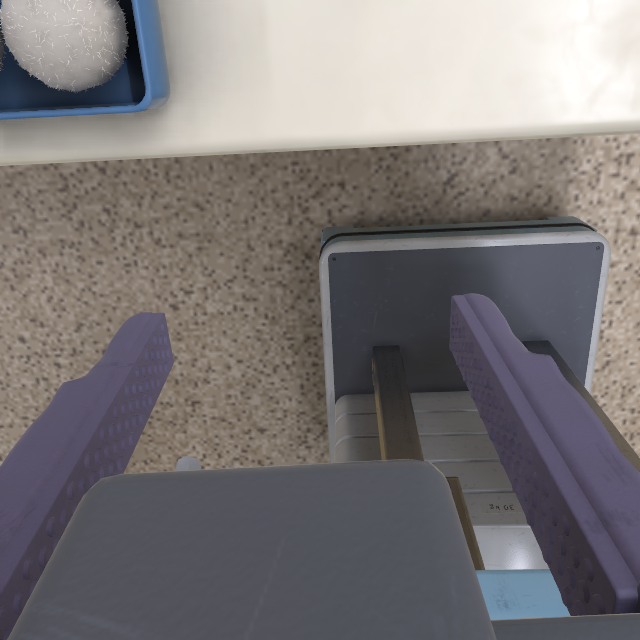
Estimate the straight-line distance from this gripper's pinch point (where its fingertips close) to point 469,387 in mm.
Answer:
48

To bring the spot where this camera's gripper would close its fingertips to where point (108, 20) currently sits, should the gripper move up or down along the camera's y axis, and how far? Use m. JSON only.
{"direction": "up", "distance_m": 0.164}

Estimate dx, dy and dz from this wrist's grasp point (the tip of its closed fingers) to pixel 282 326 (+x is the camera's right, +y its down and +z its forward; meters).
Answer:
(-0.088, 0.013, 1.250)

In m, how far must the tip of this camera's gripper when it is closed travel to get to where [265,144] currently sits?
0.25

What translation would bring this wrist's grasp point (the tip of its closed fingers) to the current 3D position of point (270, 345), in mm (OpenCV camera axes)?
(-120, 60, 1272)

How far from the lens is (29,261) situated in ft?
4.51

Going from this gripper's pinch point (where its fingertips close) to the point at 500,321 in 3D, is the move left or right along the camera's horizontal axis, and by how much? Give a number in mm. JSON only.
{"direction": "right", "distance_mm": 49}

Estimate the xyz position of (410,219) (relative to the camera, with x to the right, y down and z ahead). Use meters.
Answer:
(0.203, -0.226, 1.305)

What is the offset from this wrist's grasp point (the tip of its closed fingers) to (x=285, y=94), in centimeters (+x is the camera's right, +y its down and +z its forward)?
(-1.9, -14.6, 20.1)

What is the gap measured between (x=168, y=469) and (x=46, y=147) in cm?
134.2

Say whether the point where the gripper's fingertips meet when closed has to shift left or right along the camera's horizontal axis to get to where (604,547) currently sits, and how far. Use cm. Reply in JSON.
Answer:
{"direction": "right", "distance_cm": 4.2}

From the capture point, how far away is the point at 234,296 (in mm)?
1392

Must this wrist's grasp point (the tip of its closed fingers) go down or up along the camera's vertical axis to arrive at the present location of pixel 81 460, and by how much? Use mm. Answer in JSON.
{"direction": "down", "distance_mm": 23}

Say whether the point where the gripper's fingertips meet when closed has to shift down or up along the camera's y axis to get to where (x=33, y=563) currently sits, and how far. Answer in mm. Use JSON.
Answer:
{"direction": "down", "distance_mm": 34}

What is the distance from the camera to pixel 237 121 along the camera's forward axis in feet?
1.24

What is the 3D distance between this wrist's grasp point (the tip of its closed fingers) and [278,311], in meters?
1.24

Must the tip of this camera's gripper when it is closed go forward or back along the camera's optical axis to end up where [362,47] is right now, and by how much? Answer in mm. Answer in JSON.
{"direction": "forward", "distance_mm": 189}

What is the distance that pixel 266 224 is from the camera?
4.333 feet

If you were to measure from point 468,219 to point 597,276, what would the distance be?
1.010ft

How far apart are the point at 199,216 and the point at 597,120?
1.05m
